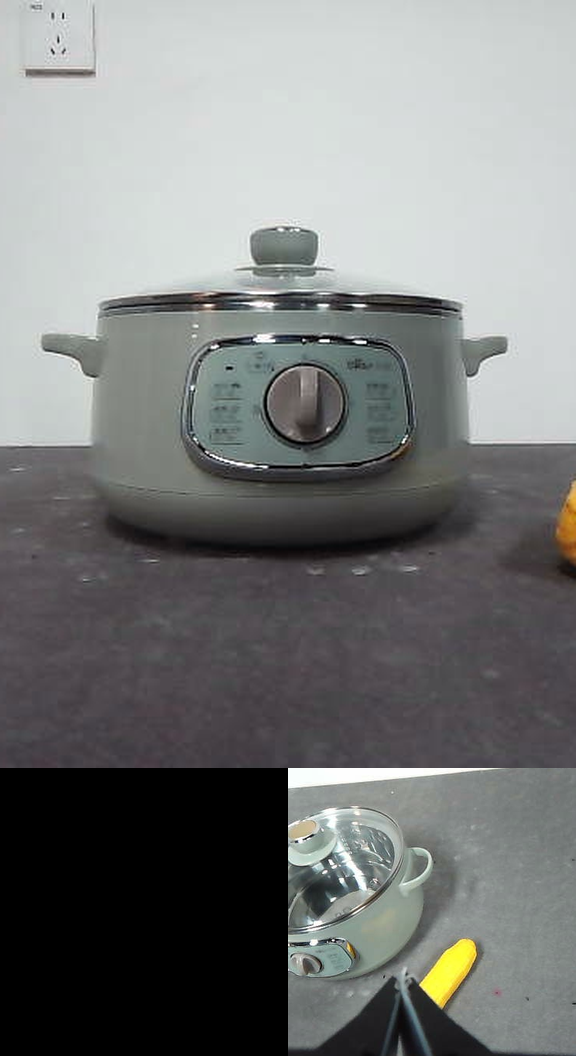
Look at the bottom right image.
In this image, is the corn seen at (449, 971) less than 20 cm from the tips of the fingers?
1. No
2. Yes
1.
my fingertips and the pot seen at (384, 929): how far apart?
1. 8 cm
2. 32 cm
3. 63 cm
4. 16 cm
2.
